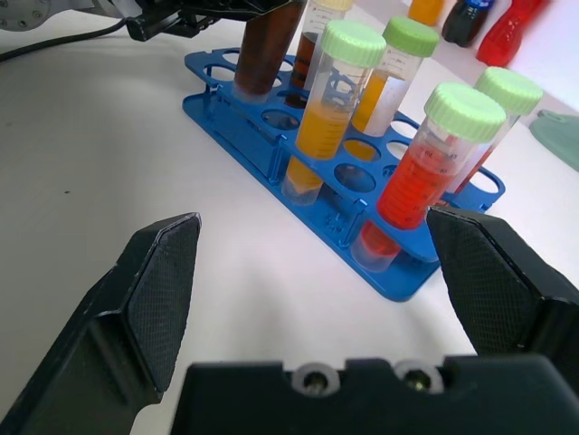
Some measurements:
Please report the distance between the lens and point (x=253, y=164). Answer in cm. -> Approx. 26.4 cm.
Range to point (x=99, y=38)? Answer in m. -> Approx. 0.343 m.
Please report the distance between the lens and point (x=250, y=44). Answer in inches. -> Approx. 8.9 in.
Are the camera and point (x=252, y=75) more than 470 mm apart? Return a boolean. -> False
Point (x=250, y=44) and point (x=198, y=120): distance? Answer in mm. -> Approx. 86 mm.
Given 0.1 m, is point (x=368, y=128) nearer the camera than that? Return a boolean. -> False
